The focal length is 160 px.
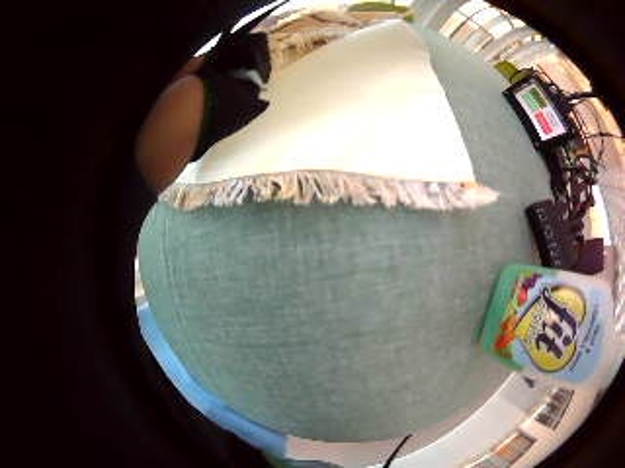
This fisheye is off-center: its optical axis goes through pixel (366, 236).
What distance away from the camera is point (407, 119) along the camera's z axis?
0.085 metres

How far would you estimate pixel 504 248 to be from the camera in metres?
0.098

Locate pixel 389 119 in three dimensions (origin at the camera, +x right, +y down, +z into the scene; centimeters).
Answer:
(1.4, -7.3, 8.2)

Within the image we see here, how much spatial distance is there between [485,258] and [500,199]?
0.181 feet

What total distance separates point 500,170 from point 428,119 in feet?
0.279

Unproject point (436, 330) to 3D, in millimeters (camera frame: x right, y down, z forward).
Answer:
(42, 56, 79)

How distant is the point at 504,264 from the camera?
96 millimetres

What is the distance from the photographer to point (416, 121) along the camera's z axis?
3.41 inches

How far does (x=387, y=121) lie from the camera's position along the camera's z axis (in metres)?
0.082

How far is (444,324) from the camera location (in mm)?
80

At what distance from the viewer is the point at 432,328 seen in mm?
78

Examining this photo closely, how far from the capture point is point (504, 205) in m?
0.101

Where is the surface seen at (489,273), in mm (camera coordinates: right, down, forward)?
(89, 28, 91)

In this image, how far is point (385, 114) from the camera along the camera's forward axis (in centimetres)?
8.2
